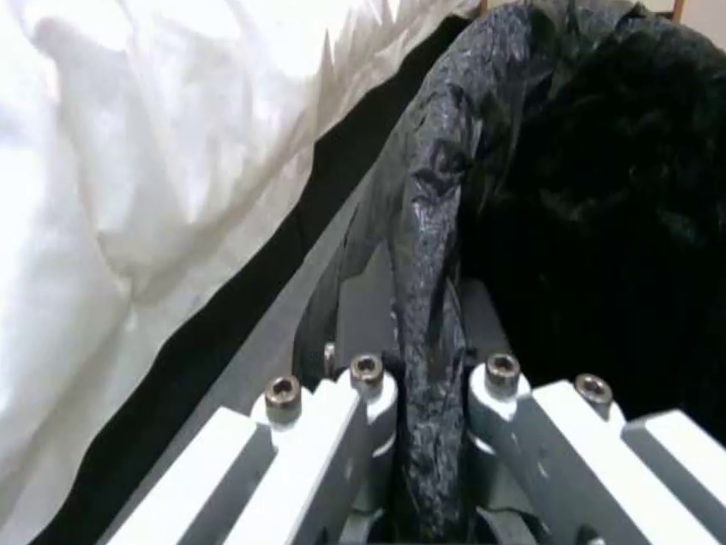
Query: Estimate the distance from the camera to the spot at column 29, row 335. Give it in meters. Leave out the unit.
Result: 0.206
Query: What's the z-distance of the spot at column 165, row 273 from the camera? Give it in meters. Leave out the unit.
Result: 0.297
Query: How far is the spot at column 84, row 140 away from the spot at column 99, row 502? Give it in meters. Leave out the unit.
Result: 0.215
